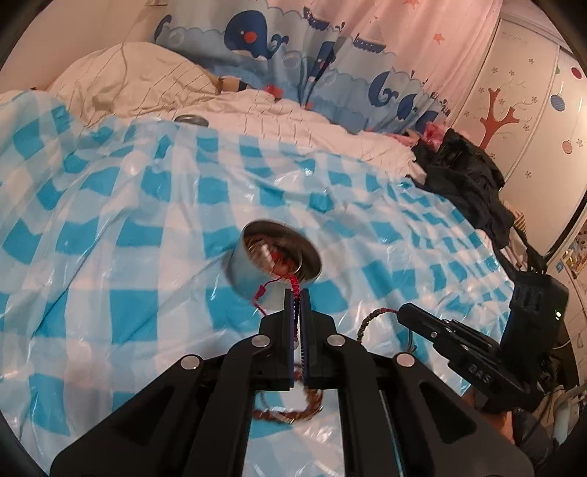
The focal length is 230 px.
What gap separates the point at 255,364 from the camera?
2.80 inches

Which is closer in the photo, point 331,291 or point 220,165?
point 331,291

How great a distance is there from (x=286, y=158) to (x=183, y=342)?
462 millimetres

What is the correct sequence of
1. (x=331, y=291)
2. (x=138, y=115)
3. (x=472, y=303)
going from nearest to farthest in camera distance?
(x=331, y=291), (x=472, y=303), (x=138, y=115)

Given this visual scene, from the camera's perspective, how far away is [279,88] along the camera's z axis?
2.743 feet

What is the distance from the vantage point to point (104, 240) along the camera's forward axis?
185mm

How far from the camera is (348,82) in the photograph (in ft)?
2.690

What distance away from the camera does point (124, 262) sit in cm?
18.7

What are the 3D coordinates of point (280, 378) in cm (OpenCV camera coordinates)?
(-0.4, 4.6, 6.5)

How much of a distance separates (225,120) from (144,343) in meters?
0.633

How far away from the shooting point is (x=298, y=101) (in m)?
0.905

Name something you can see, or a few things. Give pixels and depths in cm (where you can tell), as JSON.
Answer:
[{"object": "metal tin", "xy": [273, 262], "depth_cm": 26.8}, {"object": "beaded bangle", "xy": [371, 317]}, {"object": "red cord bracelet", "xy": [295, 286]}]

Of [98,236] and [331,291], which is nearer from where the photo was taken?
[98,236]

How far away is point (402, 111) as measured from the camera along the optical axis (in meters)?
1.068

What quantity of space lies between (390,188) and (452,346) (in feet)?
1.964

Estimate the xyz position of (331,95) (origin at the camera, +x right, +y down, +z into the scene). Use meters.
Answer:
(0.182, -0.655, 0.871)

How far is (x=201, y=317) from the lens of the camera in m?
0.196

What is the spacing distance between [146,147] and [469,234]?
0.951 m
